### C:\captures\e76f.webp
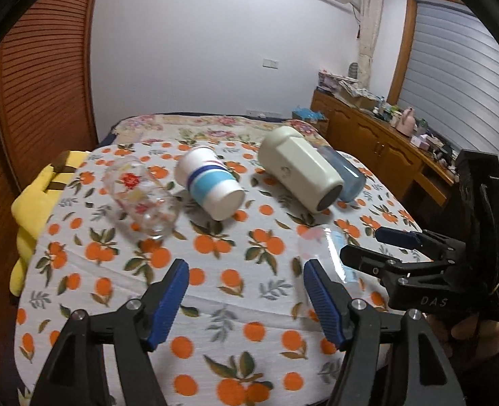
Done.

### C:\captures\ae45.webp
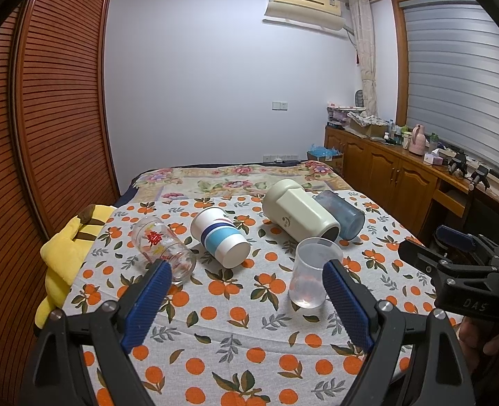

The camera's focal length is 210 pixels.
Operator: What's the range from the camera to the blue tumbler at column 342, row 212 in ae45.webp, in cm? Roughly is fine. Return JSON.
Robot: {"estimate_cm": 37}
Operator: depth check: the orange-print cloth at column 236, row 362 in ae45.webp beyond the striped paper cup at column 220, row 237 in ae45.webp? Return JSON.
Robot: {"estimate": false}
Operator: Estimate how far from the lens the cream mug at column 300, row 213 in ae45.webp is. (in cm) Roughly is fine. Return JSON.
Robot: {"estimate_cm": 34}
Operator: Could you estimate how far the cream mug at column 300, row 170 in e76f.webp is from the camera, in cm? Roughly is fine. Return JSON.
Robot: {"estimate_cm": 29}
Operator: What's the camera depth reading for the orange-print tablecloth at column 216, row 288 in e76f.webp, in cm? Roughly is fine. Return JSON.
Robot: {"estimate_cm": 19}
